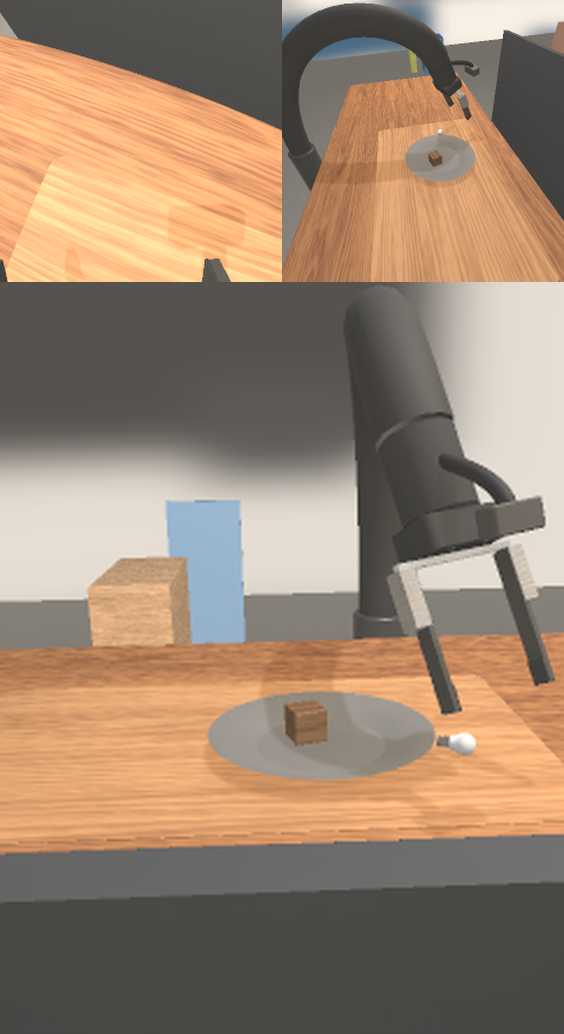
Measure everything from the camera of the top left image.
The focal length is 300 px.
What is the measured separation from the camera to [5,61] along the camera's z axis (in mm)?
256

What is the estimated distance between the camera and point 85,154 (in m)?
0.229

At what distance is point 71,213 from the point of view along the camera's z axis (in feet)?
0.708

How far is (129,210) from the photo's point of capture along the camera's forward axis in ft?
0.706

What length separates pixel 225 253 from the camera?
0.671 ft

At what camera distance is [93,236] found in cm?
21.1

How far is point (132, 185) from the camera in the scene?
22.0cm

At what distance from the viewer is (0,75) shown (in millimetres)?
252

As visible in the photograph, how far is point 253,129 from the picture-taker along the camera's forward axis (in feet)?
0.755
